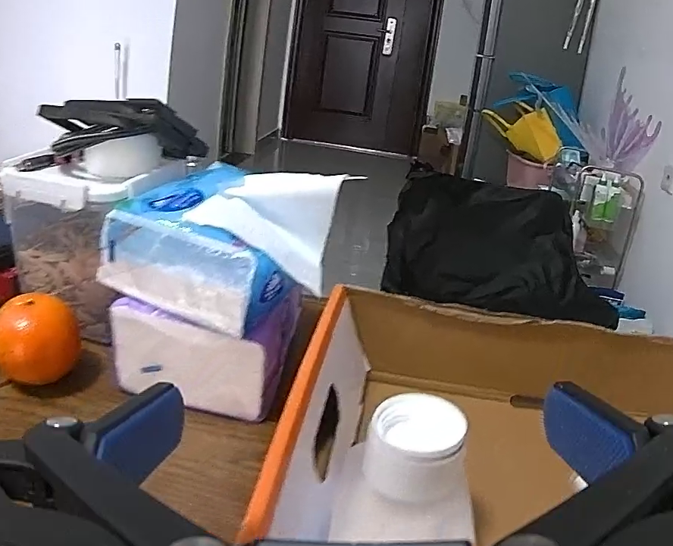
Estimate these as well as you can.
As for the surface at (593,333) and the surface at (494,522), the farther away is the surface at (593,333).
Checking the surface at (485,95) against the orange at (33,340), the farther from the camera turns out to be the surface at (485,95).
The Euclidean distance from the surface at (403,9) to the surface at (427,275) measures 11ft.
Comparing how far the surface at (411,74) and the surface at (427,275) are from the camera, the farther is the surface at (411,74).
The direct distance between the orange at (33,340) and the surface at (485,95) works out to 9ft.
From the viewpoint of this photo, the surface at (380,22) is 13ft away.
